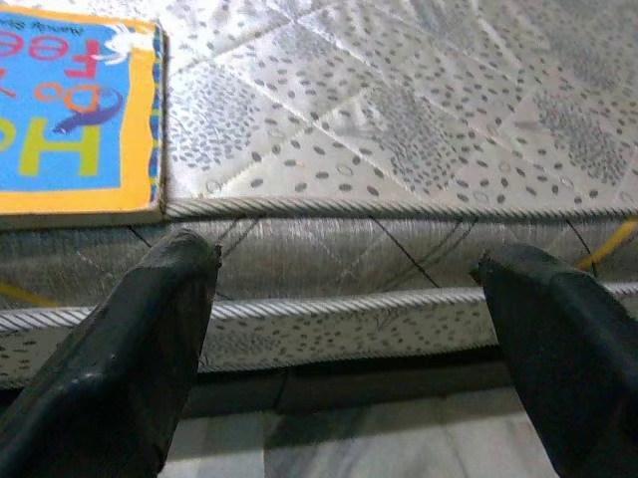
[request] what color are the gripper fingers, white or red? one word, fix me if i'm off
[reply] Black
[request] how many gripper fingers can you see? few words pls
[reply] Two gripper fingers
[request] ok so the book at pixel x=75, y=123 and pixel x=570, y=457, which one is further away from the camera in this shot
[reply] The book at pixel x=75, y=123
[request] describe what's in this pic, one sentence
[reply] A gripper's two dark fingers reach toward the edge of a silvery patterned mattress with corded trim, with a colorful book lying upside down to the camera at the upper left and a pale floor below.
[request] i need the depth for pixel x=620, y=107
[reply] 0.387 meters
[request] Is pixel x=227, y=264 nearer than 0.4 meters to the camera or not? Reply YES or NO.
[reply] YES
